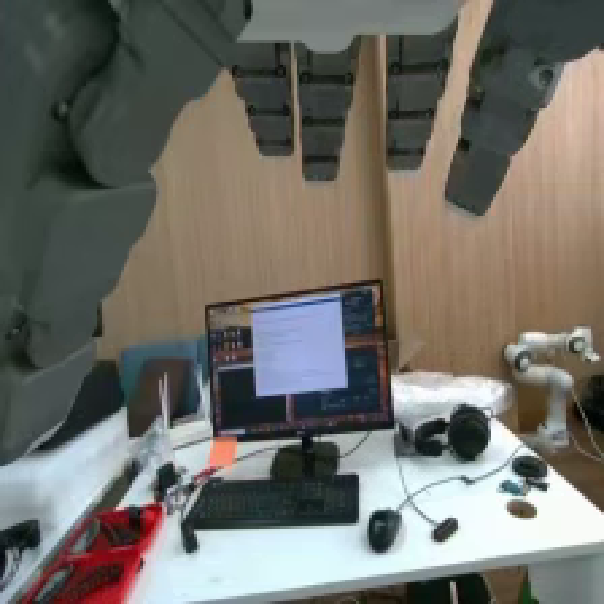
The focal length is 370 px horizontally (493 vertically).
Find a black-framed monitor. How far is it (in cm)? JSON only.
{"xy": [300, 362], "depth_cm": 108.8}
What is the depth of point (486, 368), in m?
2.635
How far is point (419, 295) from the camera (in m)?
2.595
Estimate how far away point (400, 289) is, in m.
2.596
